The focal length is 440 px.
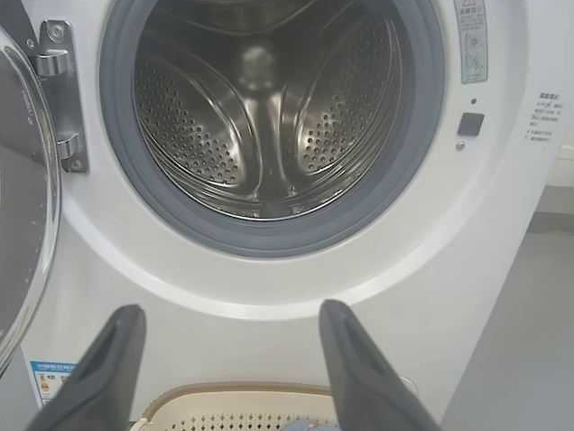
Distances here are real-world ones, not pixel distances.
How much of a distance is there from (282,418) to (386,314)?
0.185 meters

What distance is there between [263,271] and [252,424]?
20.2 cm

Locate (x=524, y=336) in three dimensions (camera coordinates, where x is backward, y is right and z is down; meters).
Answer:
(-0.894, 0.461, 0.237)

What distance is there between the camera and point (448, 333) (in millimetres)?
559

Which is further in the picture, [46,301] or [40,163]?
[46,301]

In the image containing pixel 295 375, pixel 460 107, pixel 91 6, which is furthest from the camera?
pixel 295 375

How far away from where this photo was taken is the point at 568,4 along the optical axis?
402 millimetres

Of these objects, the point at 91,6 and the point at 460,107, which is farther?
the point at 460,107

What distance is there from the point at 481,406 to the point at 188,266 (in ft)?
1.758

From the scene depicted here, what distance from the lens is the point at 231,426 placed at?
545 millimetres

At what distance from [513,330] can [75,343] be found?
81.6 centimetres

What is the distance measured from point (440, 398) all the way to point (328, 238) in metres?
0.304

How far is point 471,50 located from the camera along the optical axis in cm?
42.5

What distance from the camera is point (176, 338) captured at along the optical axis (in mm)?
519

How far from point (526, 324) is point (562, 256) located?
387 mm

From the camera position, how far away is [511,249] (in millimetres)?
508

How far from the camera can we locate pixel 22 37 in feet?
1.063

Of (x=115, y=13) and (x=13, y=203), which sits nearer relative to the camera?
(x=13, y=203)

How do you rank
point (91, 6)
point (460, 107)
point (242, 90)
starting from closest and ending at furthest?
point (91, 6) → point (460, 107) → point (242, 90)

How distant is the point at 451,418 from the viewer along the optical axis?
2.241ft

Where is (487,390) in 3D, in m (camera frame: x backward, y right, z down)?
(-0.750, 0.331, 0.291)

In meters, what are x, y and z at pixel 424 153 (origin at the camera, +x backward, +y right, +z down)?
(-0.464, 0.137, -0.062)

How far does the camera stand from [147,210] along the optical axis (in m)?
0.458
